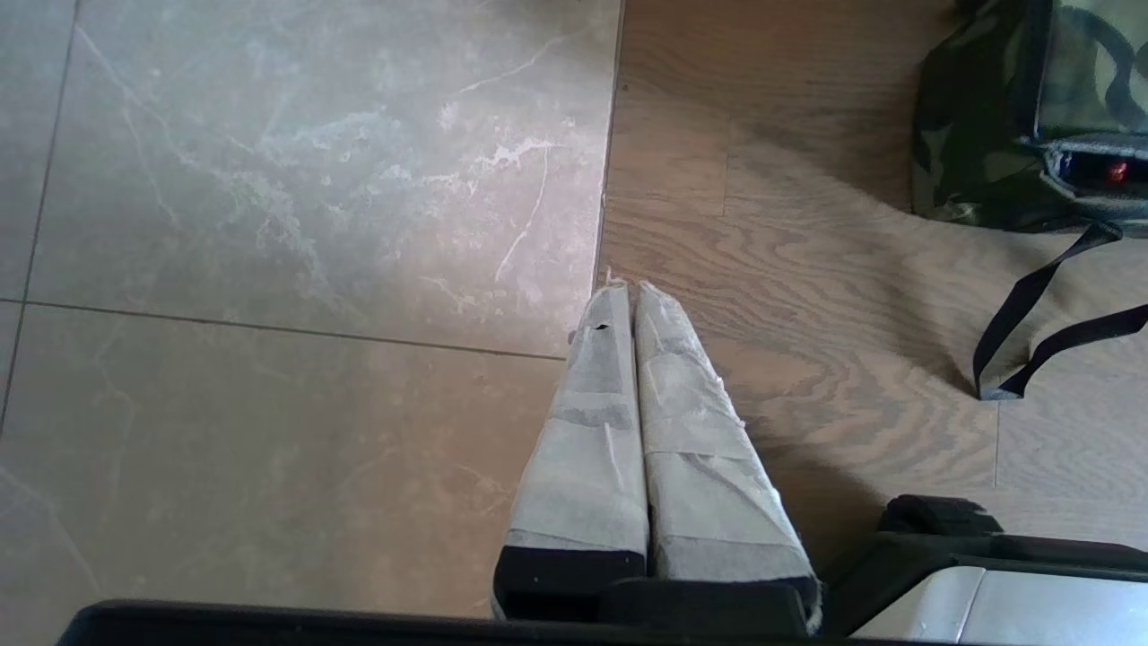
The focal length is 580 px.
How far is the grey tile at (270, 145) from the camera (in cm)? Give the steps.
True size ≈ 60.3 cm
Edges: (61, 124), (602, 179)
Apparent size = √((602 - 61)² + (179 - 124)²) = 544 px
Depth = focal length · true size / apparent size = 580 · 60.3 / 544 = 64.3 cm
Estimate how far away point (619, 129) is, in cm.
63.1
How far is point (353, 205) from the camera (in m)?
0.627
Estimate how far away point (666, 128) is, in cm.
63.1
